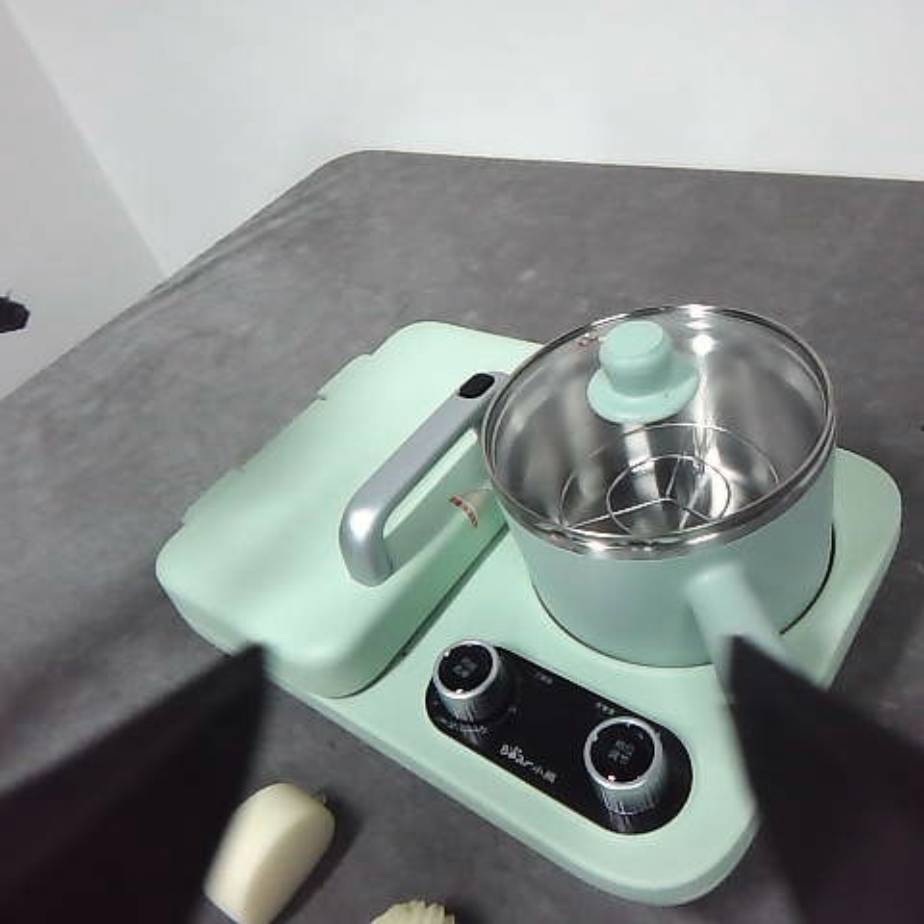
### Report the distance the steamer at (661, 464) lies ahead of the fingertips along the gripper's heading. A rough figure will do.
about 28 centimeters

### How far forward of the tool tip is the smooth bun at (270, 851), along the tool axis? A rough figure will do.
about 21 centimeters

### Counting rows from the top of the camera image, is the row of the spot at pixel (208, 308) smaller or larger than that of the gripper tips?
smaller

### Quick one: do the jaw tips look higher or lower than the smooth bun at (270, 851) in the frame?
higher

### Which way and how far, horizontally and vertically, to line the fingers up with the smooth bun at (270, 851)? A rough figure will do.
10 centimeters left, 25 centimeters down

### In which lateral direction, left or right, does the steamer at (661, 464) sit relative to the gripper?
right

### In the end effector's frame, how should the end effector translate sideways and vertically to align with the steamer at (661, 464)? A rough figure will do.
8 centimeters right, 8 centimeters down

